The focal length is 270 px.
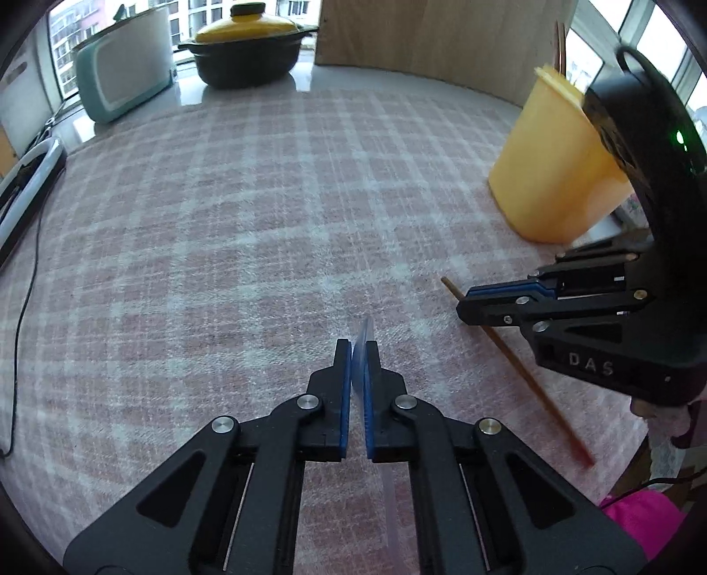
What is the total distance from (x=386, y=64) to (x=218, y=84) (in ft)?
0.93

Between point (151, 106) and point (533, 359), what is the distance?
507 mm

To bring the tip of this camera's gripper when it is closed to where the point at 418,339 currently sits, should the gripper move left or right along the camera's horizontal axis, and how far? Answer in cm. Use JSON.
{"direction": "right", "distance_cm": 3.8}

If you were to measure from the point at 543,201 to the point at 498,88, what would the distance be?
45.7 cm

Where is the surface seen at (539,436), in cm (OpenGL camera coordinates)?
(13.0, -11.0, -13.4)

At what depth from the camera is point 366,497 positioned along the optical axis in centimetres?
10.9

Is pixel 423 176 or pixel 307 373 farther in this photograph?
pixel 423 176

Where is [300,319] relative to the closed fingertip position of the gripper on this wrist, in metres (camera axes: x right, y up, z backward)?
(-0.030, 0.013, -0.019)

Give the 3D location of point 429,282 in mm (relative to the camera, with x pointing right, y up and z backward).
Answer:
(50, -2, -175)

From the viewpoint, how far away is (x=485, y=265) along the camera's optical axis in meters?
0.19

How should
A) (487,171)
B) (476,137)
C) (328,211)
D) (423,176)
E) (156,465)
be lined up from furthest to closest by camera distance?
(476,137), (487,171), (423,176), (328,211), (156,465)

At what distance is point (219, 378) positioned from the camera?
12.5 centimetres

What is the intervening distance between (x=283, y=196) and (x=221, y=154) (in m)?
0.08

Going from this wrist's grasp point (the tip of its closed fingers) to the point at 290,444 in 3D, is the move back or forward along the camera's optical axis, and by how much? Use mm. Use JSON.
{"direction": "back", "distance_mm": 70}

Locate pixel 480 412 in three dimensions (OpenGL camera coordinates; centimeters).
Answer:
(7.8, -8.1, -13.9)

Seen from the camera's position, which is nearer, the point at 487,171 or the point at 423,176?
the point at 423,176

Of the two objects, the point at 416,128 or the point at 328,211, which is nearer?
the point at 328,211

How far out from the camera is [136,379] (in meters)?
0.11

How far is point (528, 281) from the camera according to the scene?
0.13m

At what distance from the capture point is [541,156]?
16.1cm

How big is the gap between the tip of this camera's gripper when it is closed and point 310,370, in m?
0.03

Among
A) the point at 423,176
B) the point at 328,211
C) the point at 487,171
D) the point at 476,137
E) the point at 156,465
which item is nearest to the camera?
the point at 156,465

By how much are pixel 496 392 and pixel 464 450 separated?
10.5 centimetres

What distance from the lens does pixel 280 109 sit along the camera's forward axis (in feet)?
0.81

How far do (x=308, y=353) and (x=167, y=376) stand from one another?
0.08 m

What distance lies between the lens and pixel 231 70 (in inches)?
9.43

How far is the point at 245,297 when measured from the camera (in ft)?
0.49
